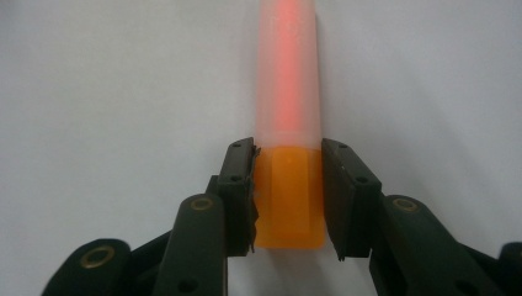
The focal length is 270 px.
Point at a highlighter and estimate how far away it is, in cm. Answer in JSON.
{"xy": [287, 173], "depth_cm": 8.0}
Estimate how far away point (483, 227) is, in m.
0.108
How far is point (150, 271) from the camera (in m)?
0.061
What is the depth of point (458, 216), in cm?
10.9
